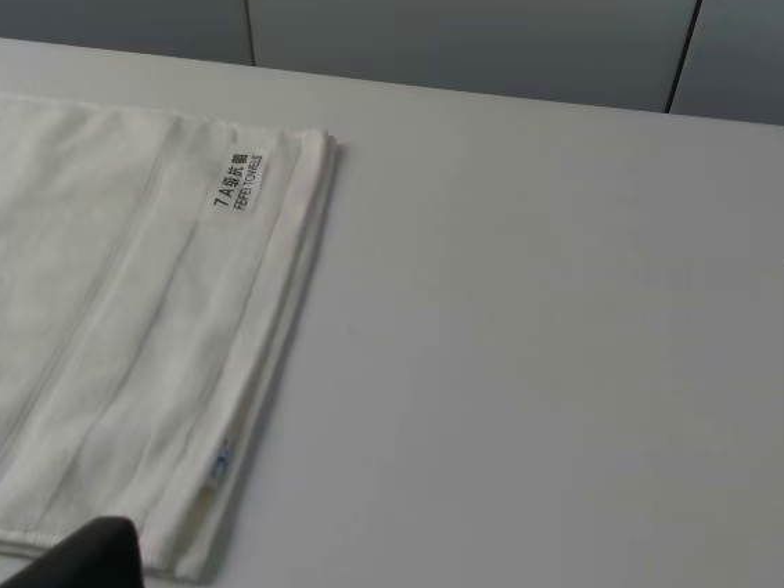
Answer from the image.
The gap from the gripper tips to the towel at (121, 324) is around 402 millimeters.
